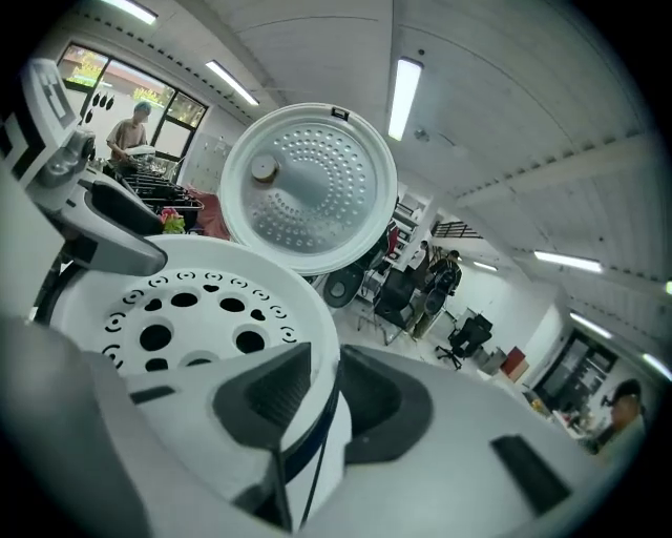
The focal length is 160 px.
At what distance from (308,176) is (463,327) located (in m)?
3.393

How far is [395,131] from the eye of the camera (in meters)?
1.532

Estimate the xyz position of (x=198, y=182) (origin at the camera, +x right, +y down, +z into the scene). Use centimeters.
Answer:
(-304.4, -205.7, 289.5)

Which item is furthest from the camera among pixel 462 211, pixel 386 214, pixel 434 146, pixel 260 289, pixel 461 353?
pixel 462 211

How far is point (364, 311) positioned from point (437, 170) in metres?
2.897

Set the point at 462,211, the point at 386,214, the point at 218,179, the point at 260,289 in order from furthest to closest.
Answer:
the point at 218,179 → the point at 462,211 → the point at 386,214 → the point at 260,289

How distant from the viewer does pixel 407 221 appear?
2.816m

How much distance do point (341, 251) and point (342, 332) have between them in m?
1.947

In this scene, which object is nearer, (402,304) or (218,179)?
(402,304)

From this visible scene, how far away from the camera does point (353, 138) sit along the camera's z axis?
192mm

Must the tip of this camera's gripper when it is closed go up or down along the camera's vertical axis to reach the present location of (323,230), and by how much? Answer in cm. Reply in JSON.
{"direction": "up", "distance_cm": 10.8}

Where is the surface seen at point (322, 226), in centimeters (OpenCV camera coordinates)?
(-0.6, -6.1, 22.6)

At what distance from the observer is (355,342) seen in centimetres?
191.1

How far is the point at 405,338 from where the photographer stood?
8.405 feet

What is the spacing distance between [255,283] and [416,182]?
373.0 centimetres

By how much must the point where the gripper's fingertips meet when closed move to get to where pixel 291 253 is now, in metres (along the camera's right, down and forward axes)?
(-0.046, -0.075, 0.128)

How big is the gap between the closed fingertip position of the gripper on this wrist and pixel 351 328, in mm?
2219

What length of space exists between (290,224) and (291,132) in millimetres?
146

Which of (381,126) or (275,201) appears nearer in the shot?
(275,201)

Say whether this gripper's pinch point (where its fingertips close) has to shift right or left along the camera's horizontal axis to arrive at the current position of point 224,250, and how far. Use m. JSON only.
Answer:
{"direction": "left", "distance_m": 0.105}

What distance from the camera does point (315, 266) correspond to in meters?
0.225

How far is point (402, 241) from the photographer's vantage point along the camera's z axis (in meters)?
2.824

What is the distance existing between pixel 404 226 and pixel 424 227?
495 millimetres

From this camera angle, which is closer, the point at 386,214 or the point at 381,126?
the point at 386,214

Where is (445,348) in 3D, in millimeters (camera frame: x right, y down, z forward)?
(2595, 1744, 2774)

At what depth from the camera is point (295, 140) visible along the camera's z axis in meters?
0.200

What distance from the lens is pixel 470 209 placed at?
2652 mm
